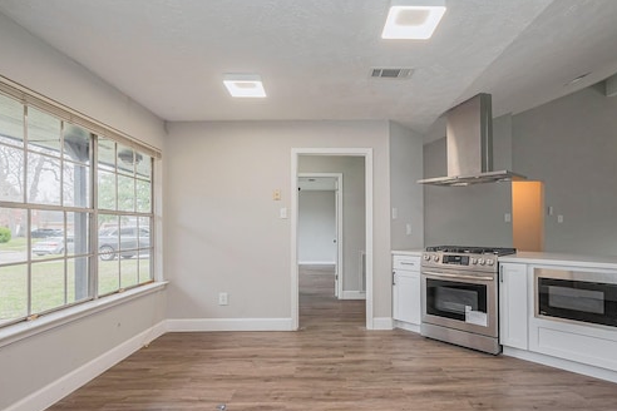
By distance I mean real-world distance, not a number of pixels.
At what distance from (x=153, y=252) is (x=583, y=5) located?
13.3ft

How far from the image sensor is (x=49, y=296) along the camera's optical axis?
246cm

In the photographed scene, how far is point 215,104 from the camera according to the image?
347cm

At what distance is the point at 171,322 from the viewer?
3.89 meters

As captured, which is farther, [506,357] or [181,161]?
[181,161]

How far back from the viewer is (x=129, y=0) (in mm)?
1919

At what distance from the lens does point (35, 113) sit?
2.40m

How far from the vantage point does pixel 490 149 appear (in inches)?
138

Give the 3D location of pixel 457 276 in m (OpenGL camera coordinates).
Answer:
(1.41, -0.68, -3.25)

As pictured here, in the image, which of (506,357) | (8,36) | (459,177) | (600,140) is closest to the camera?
(8,36)

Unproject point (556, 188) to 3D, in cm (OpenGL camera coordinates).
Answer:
(406, 27, -557)

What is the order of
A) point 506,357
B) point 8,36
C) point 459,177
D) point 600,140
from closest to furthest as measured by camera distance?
point 8,36 → point 506,357 → point 459,177 → point 600,140

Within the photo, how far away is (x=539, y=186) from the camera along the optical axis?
5724mm

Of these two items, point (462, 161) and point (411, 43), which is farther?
point (462, 161)

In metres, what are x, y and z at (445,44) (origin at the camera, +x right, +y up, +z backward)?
(0.89, 1.03, -2.28)

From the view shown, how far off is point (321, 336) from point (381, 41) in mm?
2755

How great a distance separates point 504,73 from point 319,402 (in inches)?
118

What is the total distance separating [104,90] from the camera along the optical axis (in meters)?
2.99

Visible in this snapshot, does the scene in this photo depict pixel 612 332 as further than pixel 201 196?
No

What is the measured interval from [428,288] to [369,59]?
2.25 m

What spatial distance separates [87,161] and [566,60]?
395 centimetres

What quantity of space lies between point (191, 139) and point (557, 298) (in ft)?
12.5

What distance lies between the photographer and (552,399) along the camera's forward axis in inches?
85.5
